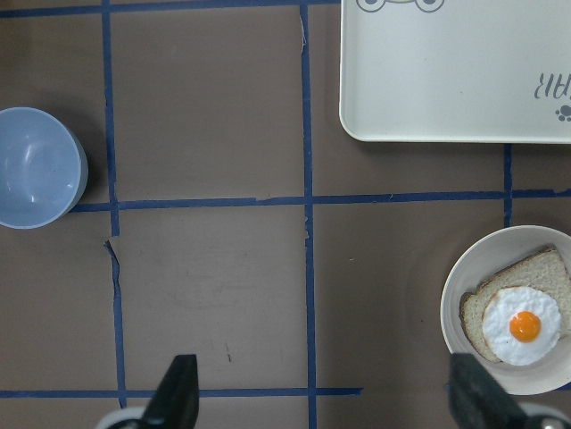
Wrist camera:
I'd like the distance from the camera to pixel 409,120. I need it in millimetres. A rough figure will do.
495mm.
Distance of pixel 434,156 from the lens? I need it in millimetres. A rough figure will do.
498mm.
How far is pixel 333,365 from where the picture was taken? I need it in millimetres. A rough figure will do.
513mm.
